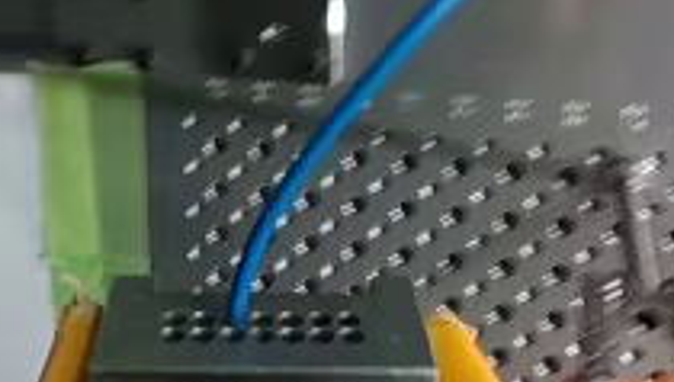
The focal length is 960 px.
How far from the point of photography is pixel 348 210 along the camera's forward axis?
1.312 ft

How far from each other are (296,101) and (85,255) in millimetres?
128

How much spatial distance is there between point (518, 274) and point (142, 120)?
167 millimetres

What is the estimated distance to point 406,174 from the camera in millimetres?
388

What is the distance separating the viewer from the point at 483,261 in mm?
392

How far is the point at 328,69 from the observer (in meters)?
0.377

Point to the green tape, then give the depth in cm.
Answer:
[81, 158], 41.9 cm

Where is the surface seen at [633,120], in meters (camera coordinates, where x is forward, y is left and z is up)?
(0.362, -0.107, 0.025)

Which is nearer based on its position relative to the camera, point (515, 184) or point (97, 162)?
point (515, 184)

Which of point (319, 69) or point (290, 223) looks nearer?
point (319, 69)

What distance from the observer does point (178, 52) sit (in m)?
0.392

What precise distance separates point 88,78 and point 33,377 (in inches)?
6.18

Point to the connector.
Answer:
[264, 348]

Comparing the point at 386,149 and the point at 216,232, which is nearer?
the point at 386,149

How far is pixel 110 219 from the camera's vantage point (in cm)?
42.6

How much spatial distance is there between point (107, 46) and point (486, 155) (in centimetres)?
16.2

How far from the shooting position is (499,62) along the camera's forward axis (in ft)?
1.202

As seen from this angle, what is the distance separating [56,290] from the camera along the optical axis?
1.457ft

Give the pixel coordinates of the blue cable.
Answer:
[399, 62]

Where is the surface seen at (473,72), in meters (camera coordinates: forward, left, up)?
(0.370, -0.051, 0.045)
